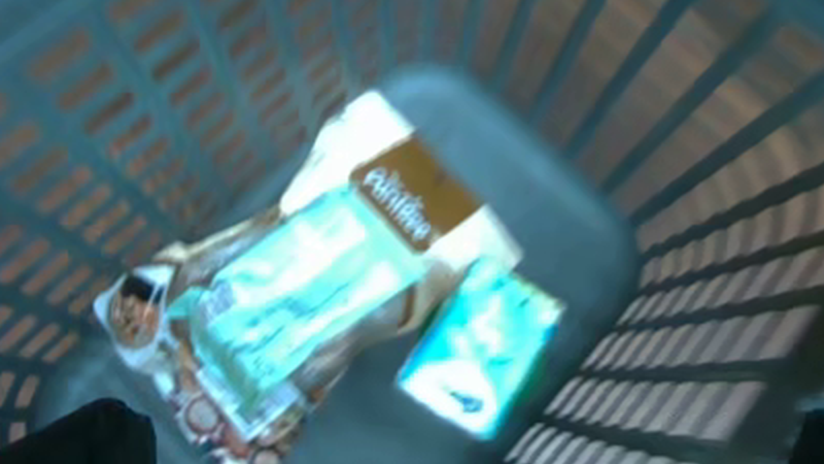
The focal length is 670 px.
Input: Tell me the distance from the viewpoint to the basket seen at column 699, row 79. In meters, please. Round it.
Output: Approximately 0.33 m
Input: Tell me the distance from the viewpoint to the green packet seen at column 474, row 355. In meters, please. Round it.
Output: Approximately 0.32 m
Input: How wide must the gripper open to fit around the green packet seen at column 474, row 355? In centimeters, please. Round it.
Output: Approximately 5 cm
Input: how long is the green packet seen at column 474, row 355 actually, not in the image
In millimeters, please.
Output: Approximately 76 mm
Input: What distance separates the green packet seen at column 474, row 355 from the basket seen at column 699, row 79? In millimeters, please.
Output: Approximately 174 mm
